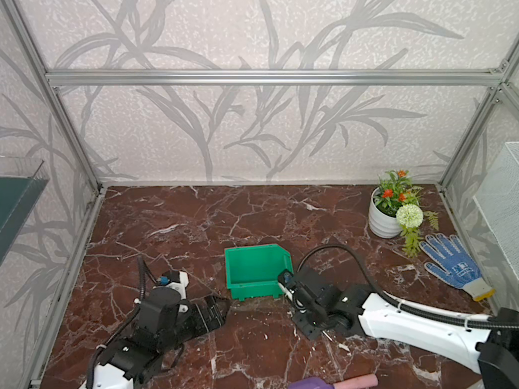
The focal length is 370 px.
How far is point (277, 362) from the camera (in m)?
0.867
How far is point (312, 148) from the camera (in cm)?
118.4
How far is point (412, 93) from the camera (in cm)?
103.3
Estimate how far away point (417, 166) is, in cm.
123.9
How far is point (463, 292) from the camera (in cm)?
97.9
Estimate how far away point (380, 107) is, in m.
1.065
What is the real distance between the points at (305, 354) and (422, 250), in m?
0.476
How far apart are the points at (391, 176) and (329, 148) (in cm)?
24.3
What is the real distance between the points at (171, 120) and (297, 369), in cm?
76.6
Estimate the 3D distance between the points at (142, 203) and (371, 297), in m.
0.829
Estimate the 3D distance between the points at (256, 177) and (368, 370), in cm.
69.0
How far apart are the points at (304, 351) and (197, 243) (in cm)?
43.0
